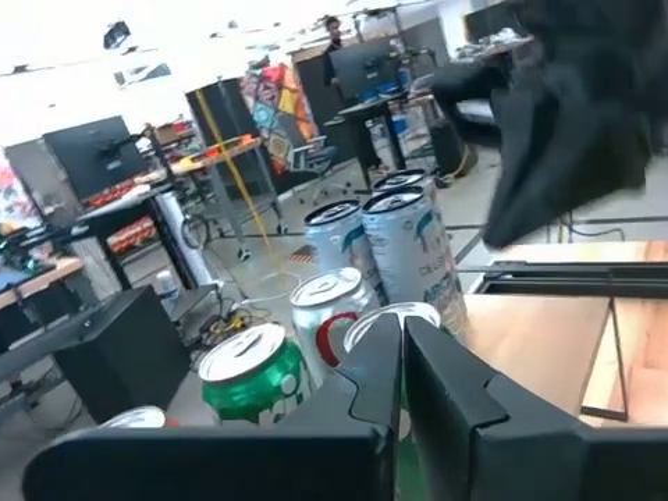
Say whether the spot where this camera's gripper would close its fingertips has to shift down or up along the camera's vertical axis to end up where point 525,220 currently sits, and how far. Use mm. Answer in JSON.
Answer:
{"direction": "up", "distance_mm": 34}

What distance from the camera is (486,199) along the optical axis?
359.2 cm

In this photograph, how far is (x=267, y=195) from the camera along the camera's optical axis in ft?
14.974

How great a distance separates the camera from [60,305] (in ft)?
8.618

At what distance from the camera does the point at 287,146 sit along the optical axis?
17.280 feet

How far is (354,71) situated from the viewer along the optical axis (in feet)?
13.230

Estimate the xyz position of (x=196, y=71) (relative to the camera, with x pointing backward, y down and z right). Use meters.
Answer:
(-5.174, -2.017, -1.536)

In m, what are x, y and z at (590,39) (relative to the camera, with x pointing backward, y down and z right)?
(-0.204, -0.099, 0.121)

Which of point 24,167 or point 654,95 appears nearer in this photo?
point 654,95

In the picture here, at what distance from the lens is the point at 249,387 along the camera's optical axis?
25.8cm

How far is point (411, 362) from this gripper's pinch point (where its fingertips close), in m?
0.020

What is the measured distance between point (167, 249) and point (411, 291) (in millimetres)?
3271

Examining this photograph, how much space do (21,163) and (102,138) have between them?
1296 millimetres

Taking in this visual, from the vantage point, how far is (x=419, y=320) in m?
0.101

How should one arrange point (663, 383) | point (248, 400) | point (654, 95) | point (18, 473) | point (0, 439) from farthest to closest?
point (0, 439) > point (18, 473) > point (663, 383) > point (248, 400) > point (654, 95)

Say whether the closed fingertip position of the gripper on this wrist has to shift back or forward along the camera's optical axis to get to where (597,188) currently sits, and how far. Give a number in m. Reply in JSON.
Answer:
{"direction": "forward", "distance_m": 0.104}

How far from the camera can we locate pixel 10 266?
8.563 feet

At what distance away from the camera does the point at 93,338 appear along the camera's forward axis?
6.671 ft

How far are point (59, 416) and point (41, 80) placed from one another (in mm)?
3414

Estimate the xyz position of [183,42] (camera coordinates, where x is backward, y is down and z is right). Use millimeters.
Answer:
(-5052, -2290, -1653)

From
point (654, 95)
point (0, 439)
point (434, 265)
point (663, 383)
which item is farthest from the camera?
point (0, 439)

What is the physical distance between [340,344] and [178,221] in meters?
3.214

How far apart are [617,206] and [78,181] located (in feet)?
10.890

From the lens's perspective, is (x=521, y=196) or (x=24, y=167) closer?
(x=521, y=196)

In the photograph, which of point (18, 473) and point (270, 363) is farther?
point (18, 473)

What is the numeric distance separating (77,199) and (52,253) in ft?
1.166

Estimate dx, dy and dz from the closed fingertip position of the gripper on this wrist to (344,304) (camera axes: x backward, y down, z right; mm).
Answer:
(-199, 17, -9)
